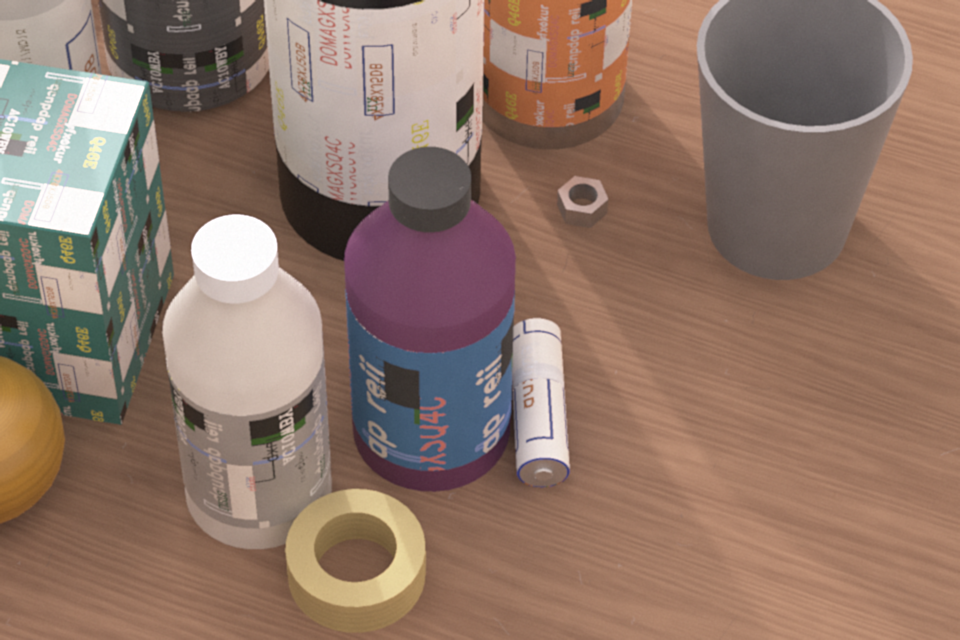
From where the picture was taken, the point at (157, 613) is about 39 in away.
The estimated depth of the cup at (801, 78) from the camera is 43 in.
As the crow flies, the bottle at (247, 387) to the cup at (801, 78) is 12 in.
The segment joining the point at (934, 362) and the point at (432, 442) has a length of 9 in.
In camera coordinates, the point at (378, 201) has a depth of 42 in.
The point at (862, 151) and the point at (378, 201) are 8 in apart.
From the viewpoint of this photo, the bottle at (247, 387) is 37 in away.
